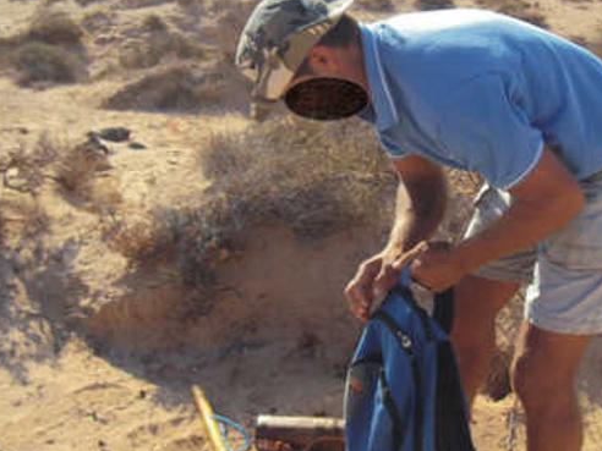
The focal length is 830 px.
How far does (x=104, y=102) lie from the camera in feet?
29.1

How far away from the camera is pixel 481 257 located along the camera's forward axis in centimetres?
200

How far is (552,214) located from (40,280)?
10.4ft

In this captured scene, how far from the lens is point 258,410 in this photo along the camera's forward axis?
386 cm

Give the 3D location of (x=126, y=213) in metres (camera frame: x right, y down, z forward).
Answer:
(-0.98, -0.07, 4.79)

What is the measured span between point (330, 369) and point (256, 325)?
48 centimetres

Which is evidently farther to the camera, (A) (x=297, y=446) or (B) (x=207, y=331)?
(B) (x=207, y=331)

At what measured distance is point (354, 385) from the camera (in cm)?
226

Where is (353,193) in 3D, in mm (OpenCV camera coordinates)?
(277, -169, 4407)

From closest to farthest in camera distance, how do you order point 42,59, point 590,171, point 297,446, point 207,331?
point 590,171
point 297,446
point 207,331
point 42,59

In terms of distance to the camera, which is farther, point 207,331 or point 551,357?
point 207,331

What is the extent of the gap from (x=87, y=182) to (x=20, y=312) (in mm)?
1250

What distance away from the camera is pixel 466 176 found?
15.8 feet

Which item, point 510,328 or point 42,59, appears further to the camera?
point 42,59

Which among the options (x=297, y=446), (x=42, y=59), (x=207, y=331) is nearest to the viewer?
(x=297, y=446)

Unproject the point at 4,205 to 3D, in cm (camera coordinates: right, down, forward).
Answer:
(-170, -11, 494)

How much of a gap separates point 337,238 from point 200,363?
96 centimetres

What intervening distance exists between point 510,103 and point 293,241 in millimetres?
2708

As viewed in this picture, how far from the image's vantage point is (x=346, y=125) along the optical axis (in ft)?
17.4

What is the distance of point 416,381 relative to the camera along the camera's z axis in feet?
6.97

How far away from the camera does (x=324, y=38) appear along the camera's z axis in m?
1.92

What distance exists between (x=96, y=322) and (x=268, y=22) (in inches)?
104

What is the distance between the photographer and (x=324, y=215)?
4345mm
